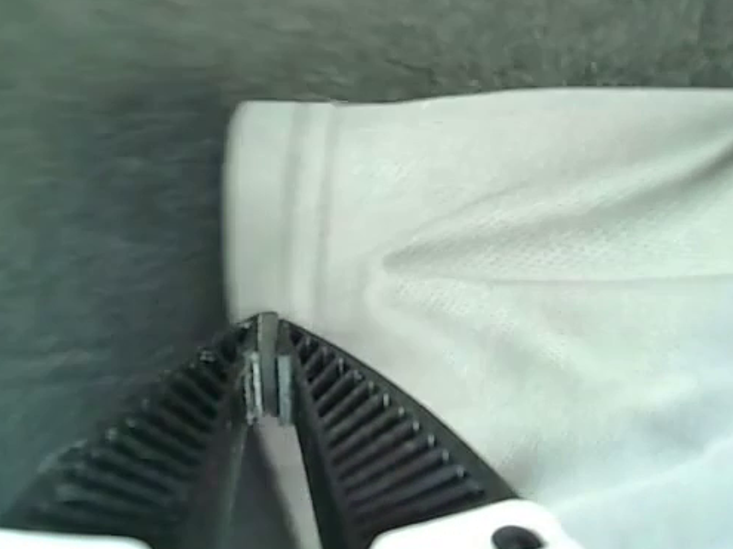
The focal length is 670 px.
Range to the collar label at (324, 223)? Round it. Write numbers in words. not visible
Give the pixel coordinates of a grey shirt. (539, 281)
